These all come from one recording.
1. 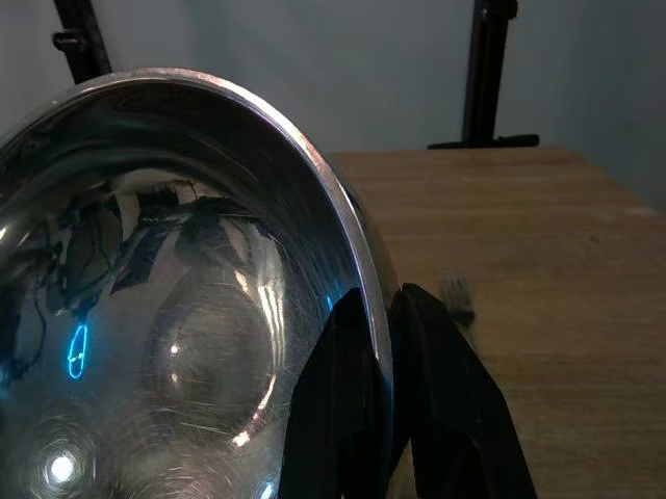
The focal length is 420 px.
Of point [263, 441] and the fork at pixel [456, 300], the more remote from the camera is the fork at pixel [456, 300].
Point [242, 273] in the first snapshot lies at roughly 5.4 inches from the camera.
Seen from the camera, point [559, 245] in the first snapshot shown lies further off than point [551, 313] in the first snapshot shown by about 3.0 inches.
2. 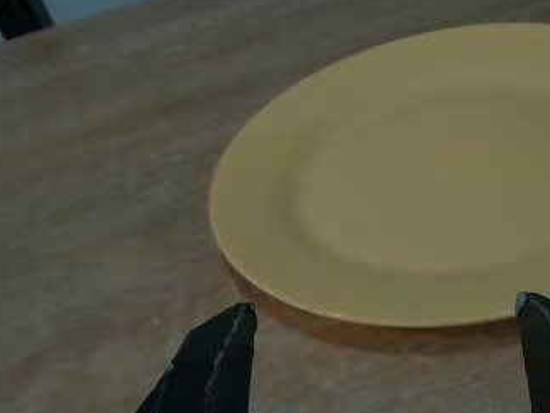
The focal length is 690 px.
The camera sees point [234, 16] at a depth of 19.8 inches.
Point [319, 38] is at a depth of 17.1 inches.
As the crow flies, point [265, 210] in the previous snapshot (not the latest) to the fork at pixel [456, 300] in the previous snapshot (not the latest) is 9.2 inches.
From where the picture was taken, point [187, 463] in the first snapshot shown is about 4.9 inches away.
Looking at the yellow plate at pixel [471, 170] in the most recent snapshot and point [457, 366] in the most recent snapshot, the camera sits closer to point [457, 366] in the most recent snapshot.
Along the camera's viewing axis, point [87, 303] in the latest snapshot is 11.0 inches out.
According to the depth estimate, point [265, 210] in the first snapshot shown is 5.1 inches from the camera.
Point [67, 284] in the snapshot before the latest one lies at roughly 6.0 inches from the camera.
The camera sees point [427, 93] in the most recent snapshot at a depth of 13.4 inches.
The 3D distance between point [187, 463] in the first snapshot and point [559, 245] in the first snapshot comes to 14.8 inches.
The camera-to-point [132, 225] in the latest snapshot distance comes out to 12.4 inches.
